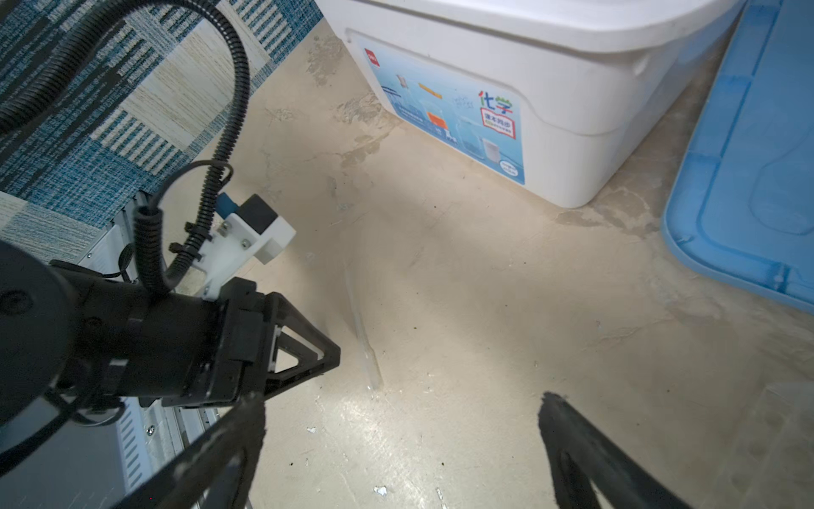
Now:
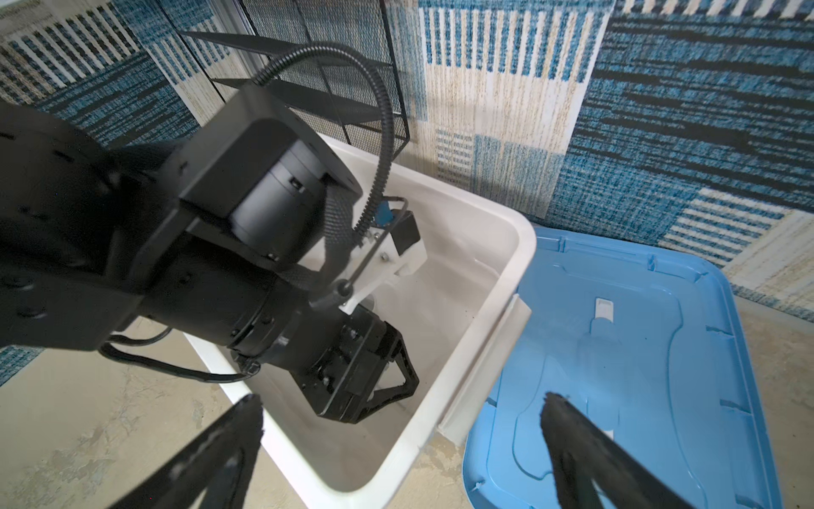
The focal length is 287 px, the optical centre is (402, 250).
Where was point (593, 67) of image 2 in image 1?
out of view
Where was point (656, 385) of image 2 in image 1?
out of view
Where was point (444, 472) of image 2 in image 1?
[625, 230]
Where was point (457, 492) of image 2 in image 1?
[646, 249]
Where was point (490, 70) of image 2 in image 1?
out of view
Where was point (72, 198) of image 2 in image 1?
moved
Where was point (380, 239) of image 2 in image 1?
moved
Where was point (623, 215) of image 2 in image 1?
out of view
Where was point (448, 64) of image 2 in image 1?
out of view
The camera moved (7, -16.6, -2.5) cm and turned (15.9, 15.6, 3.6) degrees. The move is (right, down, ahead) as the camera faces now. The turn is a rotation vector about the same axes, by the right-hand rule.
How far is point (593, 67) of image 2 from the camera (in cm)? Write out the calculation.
Match in image 1: out of view, so can't triangulate
Depth ~ 30.0 cm
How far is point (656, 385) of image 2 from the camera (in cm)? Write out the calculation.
Match in image 1: out of view, so can't triangulate
Depth ~ 29.8 cm
